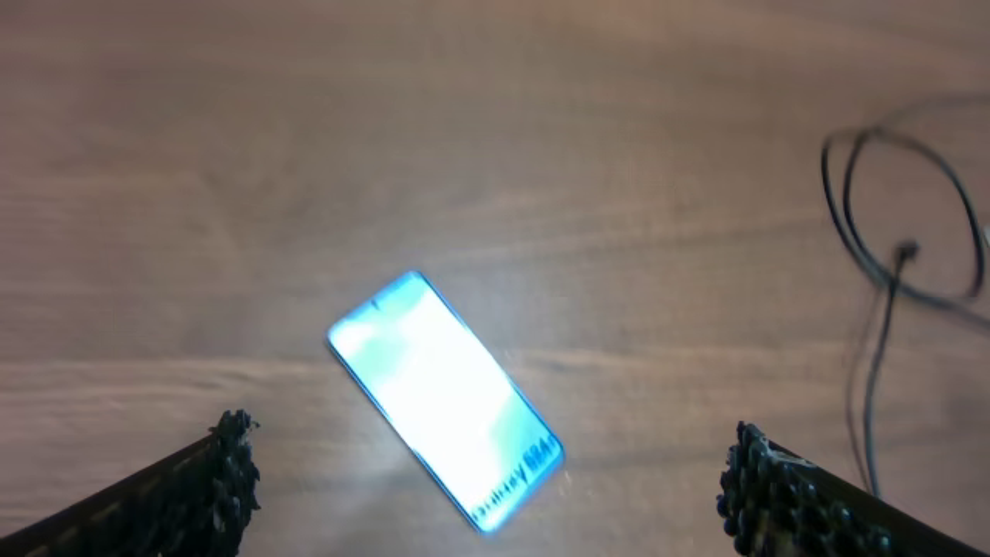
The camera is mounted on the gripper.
Prompt: Figure out the length of the phone. Reply in plain English.
Response: The longest visible dimension of the phone is 6.3 inches.

Prompt: is the phone thinner than 2 inches across
Yes or no?
Response: no

